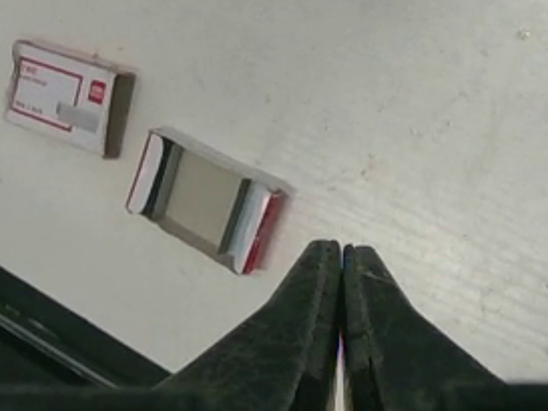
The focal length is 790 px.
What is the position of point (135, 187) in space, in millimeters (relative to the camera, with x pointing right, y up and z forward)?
(-60, 9, 357)

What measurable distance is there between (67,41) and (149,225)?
9.8 cm

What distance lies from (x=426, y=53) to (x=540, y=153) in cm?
5.8

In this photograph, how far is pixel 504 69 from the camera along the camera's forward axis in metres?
0.280

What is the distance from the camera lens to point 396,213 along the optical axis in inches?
12.06

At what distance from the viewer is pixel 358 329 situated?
9.9 centimetres

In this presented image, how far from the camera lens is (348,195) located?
1.036ft

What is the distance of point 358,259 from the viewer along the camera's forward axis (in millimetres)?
132

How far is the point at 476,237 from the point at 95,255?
0.609 ft

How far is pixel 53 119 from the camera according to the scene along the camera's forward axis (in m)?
0.376

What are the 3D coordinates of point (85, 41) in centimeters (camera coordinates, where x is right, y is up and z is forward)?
(-8.8, 7.8, 37.8)

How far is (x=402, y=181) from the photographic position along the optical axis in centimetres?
30.4

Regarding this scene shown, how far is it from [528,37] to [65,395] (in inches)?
10.58

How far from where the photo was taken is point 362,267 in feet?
0.413

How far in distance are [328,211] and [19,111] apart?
164 millimetres

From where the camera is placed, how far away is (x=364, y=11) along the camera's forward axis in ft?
1.002

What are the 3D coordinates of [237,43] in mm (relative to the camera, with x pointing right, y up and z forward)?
(-15, 69, 336)
